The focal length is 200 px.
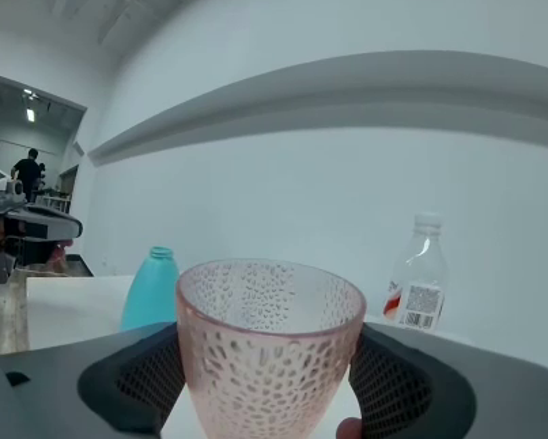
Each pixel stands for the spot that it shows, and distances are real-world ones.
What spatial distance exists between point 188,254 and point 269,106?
0.814 meters

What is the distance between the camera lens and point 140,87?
1372mm

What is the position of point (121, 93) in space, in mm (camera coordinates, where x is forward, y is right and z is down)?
(1723, -1665, -1404)

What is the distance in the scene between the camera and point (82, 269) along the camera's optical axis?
1.911 metres

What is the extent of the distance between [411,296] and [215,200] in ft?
2.874

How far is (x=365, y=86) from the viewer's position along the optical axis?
616 millimetres

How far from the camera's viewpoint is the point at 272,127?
0.815 m

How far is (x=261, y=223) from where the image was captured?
0.781 metres

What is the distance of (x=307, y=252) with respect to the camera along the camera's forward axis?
669mm

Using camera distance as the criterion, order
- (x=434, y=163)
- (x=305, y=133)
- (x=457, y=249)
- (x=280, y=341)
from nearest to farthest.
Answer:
1. (x=280, y=341)
2. (x=457, y=249)
3. (x=434, y=163)
4. (x=305, y=133)

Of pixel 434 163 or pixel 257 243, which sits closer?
pixel 434 163

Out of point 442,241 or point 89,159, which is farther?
point 89,159

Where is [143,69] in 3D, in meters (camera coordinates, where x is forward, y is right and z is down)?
(1.439, -1.190, -1.384)

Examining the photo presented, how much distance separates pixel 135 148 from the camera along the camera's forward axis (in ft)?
5.156

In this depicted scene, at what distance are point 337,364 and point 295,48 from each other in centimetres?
86.3

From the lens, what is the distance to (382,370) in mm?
57

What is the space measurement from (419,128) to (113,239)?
2.275 meters
